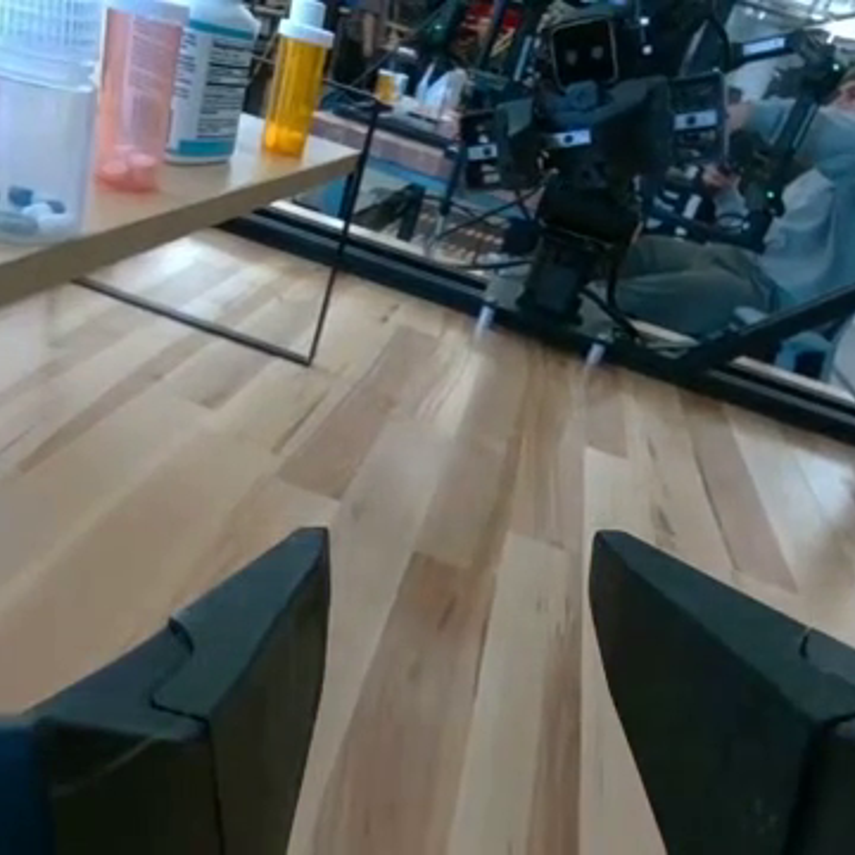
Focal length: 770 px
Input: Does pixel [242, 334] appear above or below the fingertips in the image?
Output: above
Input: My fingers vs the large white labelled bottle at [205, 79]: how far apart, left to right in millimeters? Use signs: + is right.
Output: -91
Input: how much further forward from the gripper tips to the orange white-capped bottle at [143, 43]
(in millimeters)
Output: 177
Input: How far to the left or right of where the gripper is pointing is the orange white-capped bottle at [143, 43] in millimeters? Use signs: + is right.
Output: -95
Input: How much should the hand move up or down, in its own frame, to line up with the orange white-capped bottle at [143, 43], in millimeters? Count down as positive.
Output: -90
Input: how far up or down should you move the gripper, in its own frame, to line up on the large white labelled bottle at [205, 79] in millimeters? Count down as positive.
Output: -84
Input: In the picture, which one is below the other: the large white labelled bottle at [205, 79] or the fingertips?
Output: the fingertips
